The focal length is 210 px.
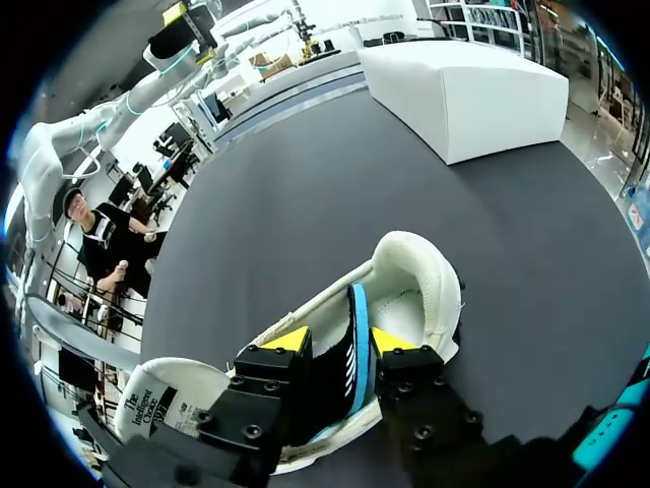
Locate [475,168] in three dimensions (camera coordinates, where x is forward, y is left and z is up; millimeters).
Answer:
(236, -187, 113)

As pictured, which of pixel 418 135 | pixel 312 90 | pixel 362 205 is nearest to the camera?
pixel 362 205

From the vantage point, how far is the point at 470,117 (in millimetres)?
187

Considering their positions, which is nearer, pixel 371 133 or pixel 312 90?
pixel 371 133

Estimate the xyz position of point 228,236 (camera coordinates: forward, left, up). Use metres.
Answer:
(0.334, 0.195, 0.024)

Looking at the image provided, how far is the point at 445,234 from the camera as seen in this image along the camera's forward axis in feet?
0.68

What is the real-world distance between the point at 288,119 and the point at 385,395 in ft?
2.29

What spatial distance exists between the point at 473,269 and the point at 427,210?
0.288 feet

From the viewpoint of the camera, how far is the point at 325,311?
125 millimetres

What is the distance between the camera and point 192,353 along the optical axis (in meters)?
0.23

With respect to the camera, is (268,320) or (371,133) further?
(371,133)

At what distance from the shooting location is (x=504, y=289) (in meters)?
0.16

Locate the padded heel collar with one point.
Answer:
(416,263)

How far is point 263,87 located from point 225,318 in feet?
7.01

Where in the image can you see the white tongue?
(153, 391)

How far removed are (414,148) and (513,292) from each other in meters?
0.25

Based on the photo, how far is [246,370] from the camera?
0.07 metres

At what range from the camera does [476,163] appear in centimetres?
24.0

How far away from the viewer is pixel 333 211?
27.5 cm
